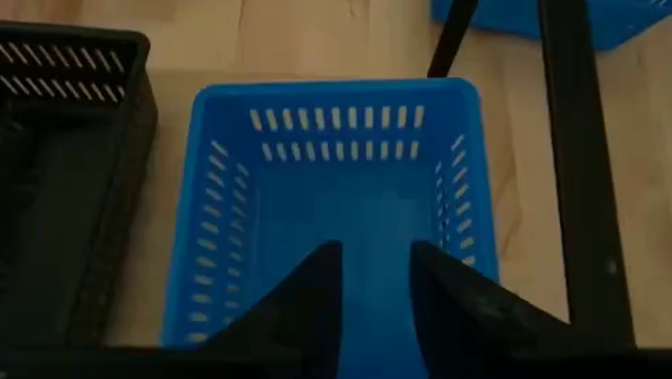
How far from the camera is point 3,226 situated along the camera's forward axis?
242 millimetres

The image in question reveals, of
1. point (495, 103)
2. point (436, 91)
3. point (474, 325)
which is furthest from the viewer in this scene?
point (495, 103)

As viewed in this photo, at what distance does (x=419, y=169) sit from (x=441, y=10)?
0.125m

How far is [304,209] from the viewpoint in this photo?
23.8 centimetres

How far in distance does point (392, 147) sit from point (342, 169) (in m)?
0.030

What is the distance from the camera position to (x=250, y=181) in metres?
0.236

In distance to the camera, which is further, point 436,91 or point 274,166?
point 274,166

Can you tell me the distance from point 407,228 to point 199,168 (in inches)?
4.31

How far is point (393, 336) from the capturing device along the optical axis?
0.216m

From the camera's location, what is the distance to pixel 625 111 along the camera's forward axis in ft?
0.959

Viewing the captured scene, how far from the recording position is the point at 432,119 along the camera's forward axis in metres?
0.214

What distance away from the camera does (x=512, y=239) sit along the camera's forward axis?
0.876 feet

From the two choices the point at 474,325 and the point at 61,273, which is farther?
the point at 61,273

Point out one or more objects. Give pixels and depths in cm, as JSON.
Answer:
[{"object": "blue basket", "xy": [332, 210], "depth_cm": 23.7}]

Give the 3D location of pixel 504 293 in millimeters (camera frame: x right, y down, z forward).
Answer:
(28, 18, 75)

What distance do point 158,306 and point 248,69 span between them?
0.522ft

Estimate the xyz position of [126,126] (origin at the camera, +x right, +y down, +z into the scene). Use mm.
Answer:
(-96, -29, 205)

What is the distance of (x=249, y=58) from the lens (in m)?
0.303
